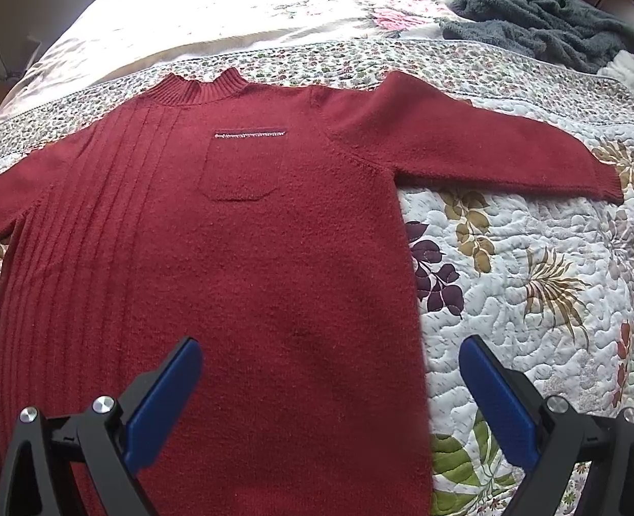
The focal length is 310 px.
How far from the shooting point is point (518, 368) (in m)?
0.224

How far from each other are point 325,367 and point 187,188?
0.218 m

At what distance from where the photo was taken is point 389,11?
519 millimetres

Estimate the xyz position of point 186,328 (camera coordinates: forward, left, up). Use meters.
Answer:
(0.233, 0.105, -0.057)

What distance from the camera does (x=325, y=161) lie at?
12.07 inches

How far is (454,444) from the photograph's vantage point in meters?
0.190

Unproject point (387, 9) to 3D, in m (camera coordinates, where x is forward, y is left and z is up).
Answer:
(0.523, -0.149, 0.550)

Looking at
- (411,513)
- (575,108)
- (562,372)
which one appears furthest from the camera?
(575,108)

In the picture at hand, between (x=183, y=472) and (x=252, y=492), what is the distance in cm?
5.6

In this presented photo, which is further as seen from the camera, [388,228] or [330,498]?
[388,228]

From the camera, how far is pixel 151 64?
1.473ft

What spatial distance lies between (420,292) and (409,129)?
182 millimetres

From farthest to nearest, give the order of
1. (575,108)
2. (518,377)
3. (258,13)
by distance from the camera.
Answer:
(258,13)
(575,108)
(518,377)

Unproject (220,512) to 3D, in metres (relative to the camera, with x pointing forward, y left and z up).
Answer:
(0.173, 0.076, -0.194)

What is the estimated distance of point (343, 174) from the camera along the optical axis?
0.296m

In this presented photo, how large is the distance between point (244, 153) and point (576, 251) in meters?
0.382

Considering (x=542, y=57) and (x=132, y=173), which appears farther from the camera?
(x=542, y=57)

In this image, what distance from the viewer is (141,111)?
1.195 ft

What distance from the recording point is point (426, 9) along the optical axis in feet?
1.763

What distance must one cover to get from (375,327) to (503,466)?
0.541 ft

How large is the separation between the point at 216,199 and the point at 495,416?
284mm

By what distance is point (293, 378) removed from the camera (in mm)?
221

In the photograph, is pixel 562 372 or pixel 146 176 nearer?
pixel 562 372
